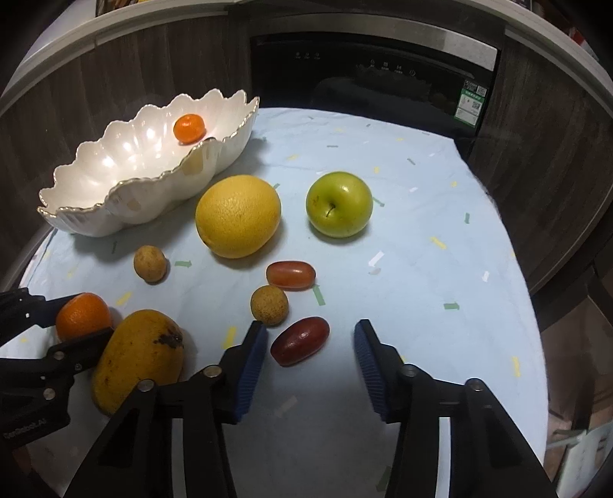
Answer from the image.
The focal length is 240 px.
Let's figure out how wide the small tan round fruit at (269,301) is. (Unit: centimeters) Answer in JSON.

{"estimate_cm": 2.1}

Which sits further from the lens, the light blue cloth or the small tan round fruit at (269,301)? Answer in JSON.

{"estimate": "small tan round fruit"}

